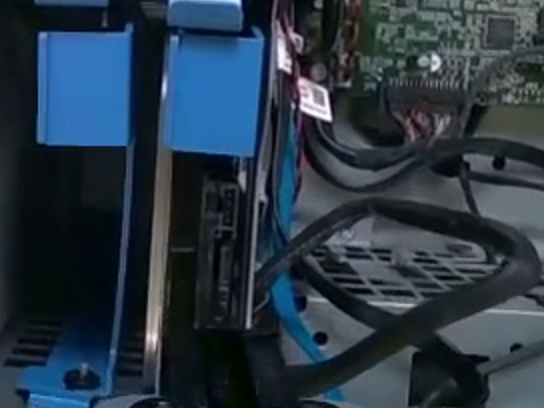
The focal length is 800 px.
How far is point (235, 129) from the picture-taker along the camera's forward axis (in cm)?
17.7

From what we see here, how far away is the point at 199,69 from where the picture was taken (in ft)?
0.572

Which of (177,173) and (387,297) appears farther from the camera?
(387,297)

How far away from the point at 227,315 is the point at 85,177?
148 millimetres

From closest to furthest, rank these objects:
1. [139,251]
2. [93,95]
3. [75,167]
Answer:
[93,95] → [139,251] → [75,167]

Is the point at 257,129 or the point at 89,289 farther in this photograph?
the point at 89,289

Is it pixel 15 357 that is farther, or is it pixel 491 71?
pixel 491 71

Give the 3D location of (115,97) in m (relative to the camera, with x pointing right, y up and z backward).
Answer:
(-0.036, 0.024, -0.177)

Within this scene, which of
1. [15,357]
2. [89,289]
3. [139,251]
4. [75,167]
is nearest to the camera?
[139,251]

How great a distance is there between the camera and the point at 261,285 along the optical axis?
0.219 m

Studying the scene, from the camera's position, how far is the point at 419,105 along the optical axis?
323 mm

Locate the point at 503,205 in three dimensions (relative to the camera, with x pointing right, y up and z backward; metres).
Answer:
(0.096, 0.000, -0.351)

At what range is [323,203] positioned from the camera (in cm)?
33.9

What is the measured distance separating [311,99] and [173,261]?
0.103 m

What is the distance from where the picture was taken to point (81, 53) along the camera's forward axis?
0.174 metres

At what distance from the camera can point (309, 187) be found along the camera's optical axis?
336mm

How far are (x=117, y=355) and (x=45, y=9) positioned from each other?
9.6cm

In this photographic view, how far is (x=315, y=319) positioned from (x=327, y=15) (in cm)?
9.7

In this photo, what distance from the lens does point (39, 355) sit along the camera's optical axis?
0.753 ft

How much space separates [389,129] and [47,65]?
18.2 cm

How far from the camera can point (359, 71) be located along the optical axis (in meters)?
0.321

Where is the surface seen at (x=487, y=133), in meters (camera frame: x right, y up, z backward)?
(0.088, 0.030, -0.341)

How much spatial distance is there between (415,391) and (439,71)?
13.2cm
